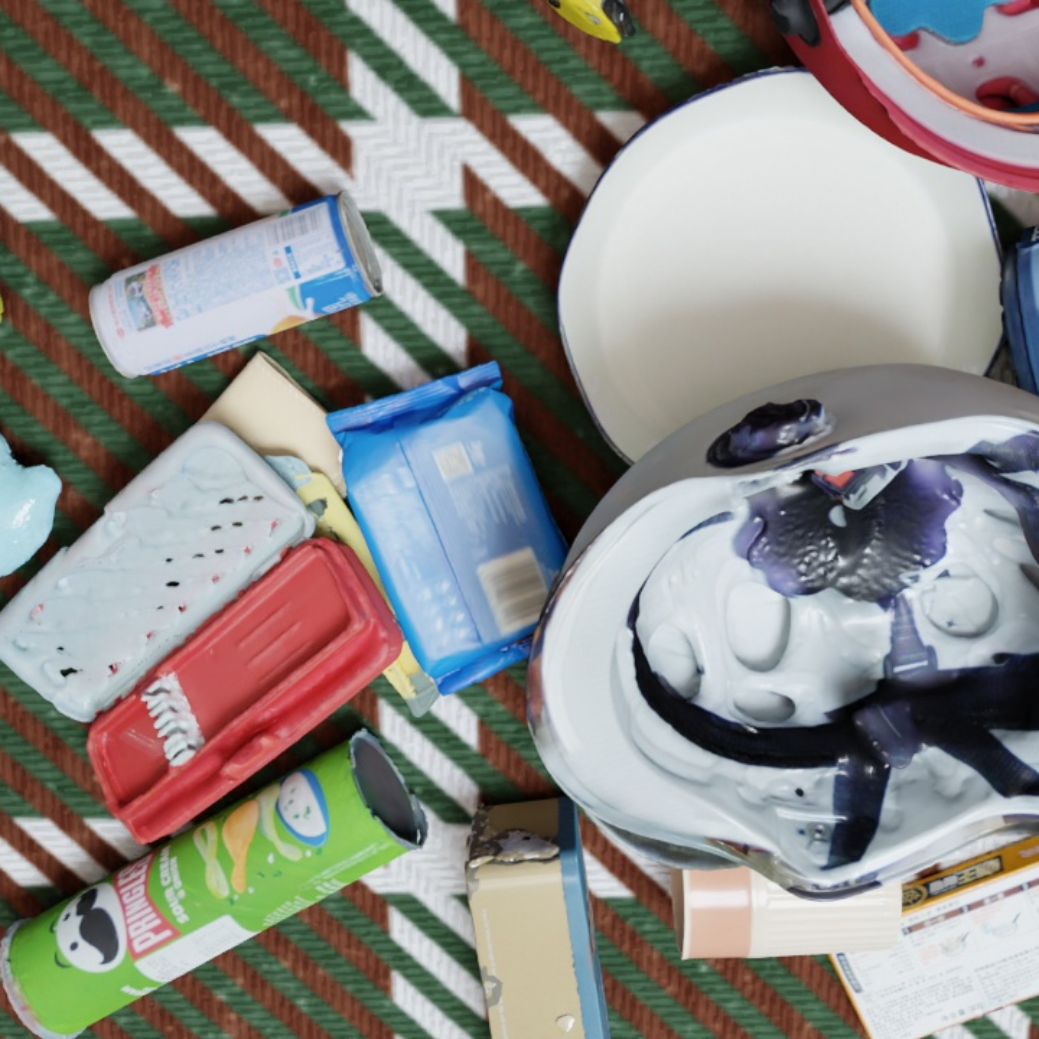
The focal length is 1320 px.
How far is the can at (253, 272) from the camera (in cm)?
64.5
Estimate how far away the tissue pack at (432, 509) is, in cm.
66.3
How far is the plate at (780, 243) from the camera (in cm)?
62.8
